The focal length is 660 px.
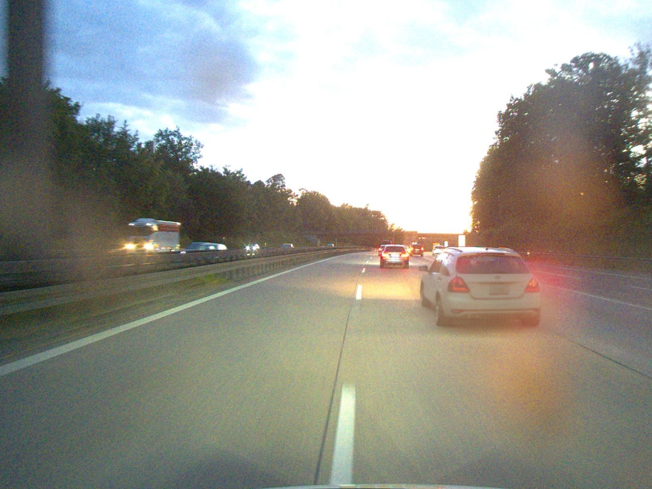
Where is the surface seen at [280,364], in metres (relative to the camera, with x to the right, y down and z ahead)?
(-0.57, 1.42, 8.24)

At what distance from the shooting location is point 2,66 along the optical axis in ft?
38.0

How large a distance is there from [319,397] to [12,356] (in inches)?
187

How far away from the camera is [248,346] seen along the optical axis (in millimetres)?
9665

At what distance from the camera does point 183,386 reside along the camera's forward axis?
23.0ft

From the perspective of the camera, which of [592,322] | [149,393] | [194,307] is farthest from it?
[194,307]

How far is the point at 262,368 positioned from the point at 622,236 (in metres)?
56.2

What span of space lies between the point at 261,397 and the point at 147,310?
873cm

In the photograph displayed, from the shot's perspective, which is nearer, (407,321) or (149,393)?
(149,393)

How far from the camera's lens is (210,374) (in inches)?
303

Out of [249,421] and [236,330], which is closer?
[249,421]

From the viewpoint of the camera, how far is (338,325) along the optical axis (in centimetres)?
1221

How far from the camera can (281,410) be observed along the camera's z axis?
5.95m

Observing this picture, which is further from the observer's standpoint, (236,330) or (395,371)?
(236,330)

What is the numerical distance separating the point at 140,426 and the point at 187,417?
0.44m

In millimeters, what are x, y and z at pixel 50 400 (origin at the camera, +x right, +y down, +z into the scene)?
(-2622, 1417, 6419)

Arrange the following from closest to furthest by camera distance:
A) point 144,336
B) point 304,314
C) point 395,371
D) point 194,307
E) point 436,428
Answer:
1. point 436,428
2. point 395,371
3. point 144,336
4. point 304,314
5. point 194,307

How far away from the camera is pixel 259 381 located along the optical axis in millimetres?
7274

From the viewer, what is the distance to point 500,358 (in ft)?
28.4

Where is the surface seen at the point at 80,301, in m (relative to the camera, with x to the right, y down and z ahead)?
(-4.60, 1.02, 12.59)

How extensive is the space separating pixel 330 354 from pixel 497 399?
3.06 m

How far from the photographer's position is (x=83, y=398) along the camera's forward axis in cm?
651

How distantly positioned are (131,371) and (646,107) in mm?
81562
